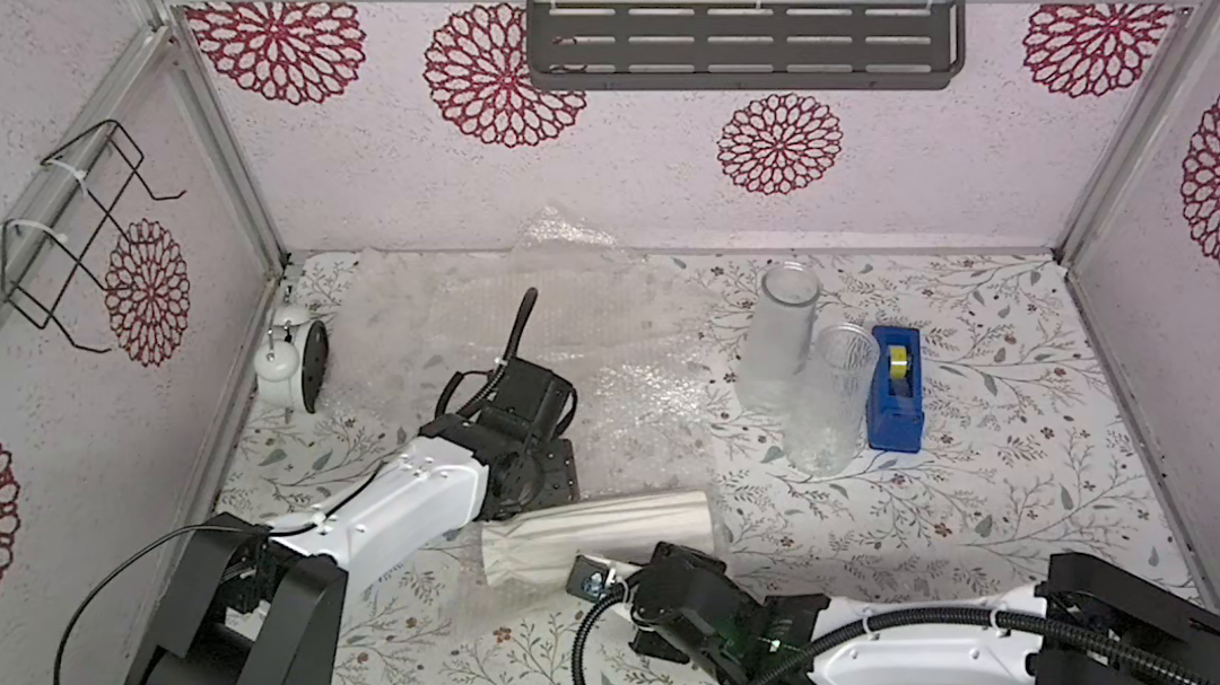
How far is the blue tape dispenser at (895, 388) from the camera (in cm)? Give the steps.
Endpoints: (895, 326), (895, 449)
Actual size ~ 15.5 cm
Apparent size = 449 - 326 = 123 px
Focal length ~ 840 px
Distance = focal length * actual size / apparent size = 840 * 15.5 / 123 = 105.9 cm
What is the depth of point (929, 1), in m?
0.95
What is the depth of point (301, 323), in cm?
100.4
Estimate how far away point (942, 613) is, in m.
0.54
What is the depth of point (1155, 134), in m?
1.09
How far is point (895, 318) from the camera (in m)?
1.17
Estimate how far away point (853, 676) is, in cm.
58.0
